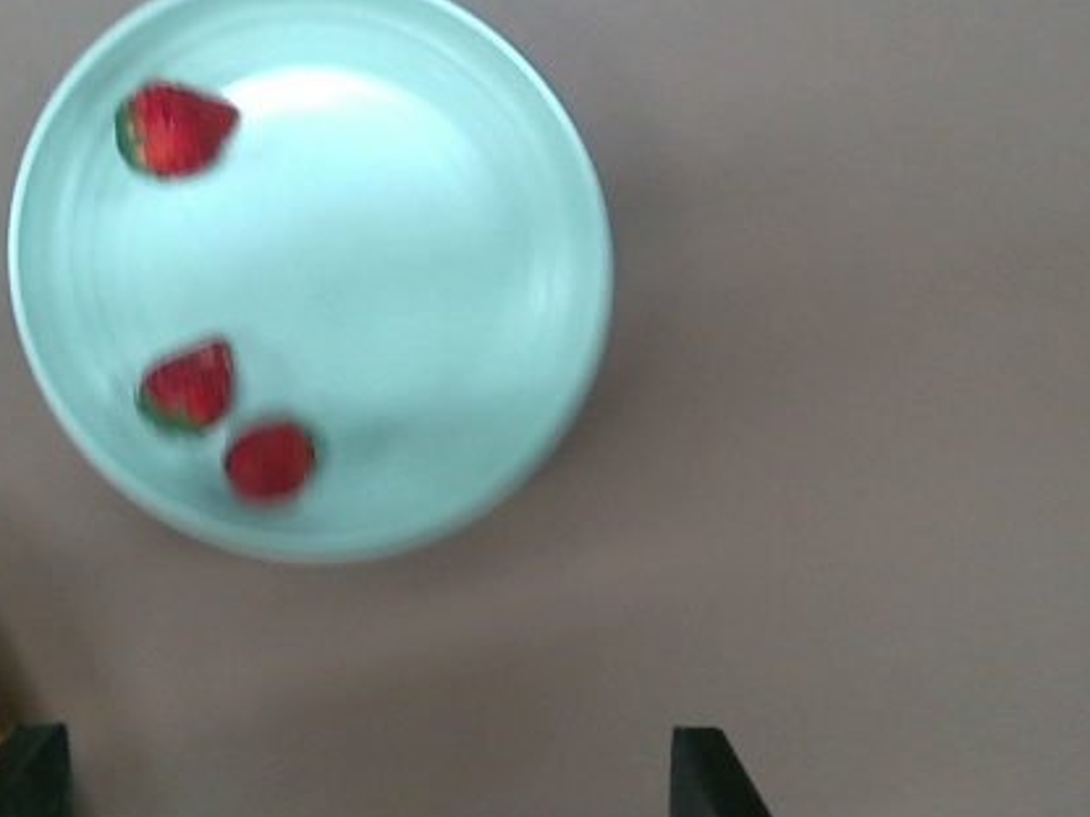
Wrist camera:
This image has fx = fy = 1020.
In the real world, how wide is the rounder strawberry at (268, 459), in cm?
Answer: 3.2
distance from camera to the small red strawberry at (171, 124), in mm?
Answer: 319
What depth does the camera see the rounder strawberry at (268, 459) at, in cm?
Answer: 35.5
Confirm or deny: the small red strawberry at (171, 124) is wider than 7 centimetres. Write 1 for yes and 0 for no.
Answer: 0
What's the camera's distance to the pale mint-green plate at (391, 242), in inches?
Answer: 14.0
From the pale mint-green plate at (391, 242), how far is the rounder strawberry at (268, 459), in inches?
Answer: 3.4
